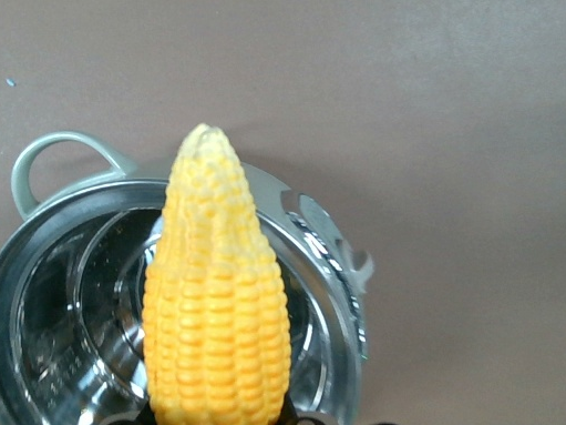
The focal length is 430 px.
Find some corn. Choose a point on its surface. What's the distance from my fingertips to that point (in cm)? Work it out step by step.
Where the fingertips would meet: at (224, 388), depth ≈ 16.4 cm
Corn: at (214, 311), depth ≈ 11.4 cm
Ahead = object depth - fingertip depth = 11.4 - 16.4 = -5.0 cm
Right of the fingertips ≈ 0.1 cm
Down from the fingertips ≈ -3.9 cm
Distance = sqrt(ahead^2 + right^2 + down^2) = sqrt((-5.0)^2 + 0.1^2 + (-3.9)^2) = 6.3 cm
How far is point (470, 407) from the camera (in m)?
0.385
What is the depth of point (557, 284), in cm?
34.9
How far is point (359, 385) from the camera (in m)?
0.247
